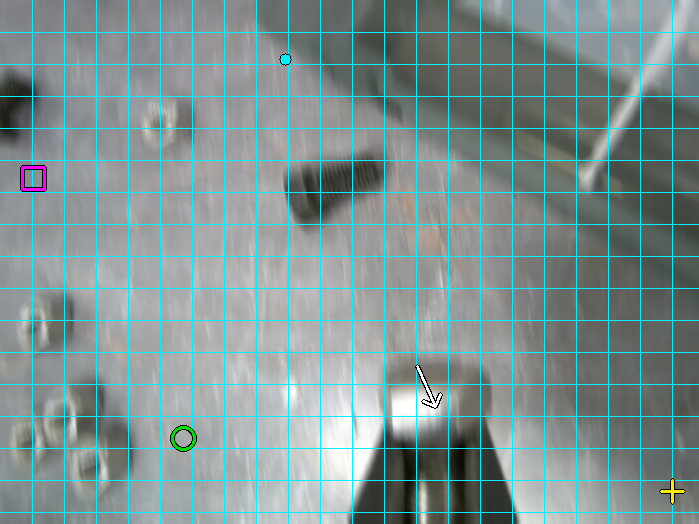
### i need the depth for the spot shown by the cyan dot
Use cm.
Around 21.9cm.

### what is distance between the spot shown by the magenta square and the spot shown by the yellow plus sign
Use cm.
Around 38.5cm.

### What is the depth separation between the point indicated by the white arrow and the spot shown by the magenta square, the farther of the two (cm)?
Around 22.1cm.

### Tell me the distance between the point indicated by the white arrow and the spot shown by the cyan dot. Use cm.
Around 20.1cm.

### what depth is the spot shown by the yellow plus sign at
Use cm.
Around 12.0cm.

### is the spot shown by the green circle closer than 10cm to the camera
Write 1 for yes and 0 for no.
0

